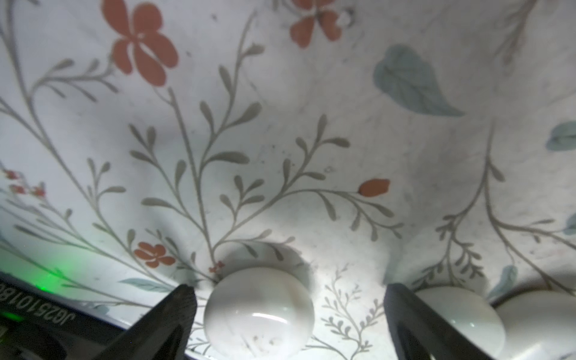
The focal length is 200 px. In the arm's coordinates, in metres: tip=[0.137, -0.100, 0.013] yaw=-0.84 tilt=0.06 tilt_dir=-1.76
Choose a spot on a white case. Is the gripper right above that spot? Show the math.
White case: pixel (258, 311)
Where the gripper would land: (287, 294)
Gap right in the image ≈ -0.012 m
Gap up in the image ≈ 0.007 m, ignoring height (the point only appears below the landing spot because of the viewpoint)
Image right, in the arm's axes = (cos(yaw), sin(yaw)) = (cos(-0.84), sin(-0.84)) = (0.667, -0.745)
Image up, in the arm's axes = (-sin(yaw), cos(yaw)) = (0.745, 0.667)
Move = gap right × image right + gap up × image up = -0.012 × (0.667, -0.745) + 0.007 × (0.745, 0.667) = (-0.003, 0.014) m
New position = tip + move = (0.137, -0.100) + (-0.003, 0.014) = (0.134, -0.086) m
Distance to move = √((-0.003)² + 0.014²) = 0.014 m
Lined up (within 0.02 m)? 0.014 < 0.02, so yes
